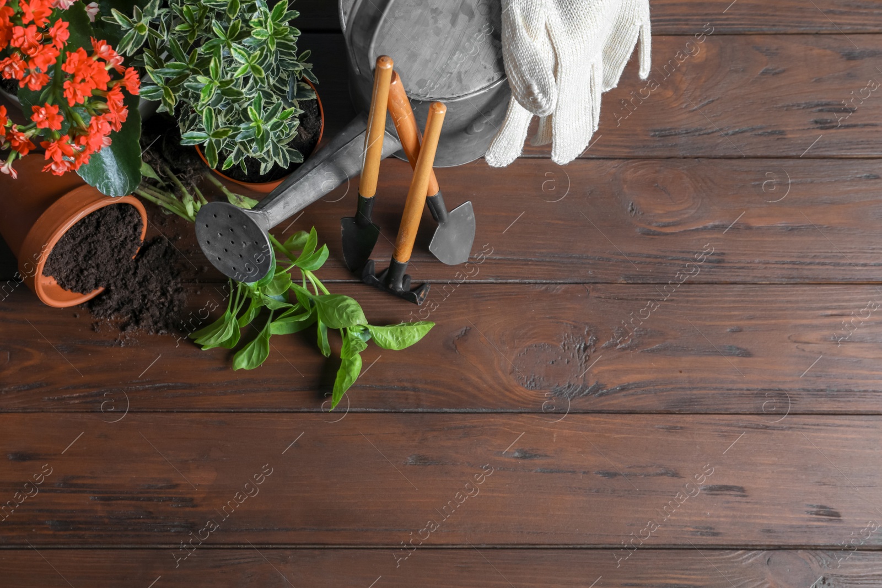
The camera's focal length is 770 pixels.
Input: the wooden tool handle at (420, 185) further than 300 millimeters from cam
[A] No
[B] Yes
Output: B
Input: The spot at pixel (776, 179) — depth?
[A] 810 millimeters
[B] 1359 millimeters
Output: A
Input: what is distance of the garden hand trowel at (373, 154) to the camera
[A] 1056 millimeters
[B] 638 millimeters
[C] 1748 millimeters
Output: B
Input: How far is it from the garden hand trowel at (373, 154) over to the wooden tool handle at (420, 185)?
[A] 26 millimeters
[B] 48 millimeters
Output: B
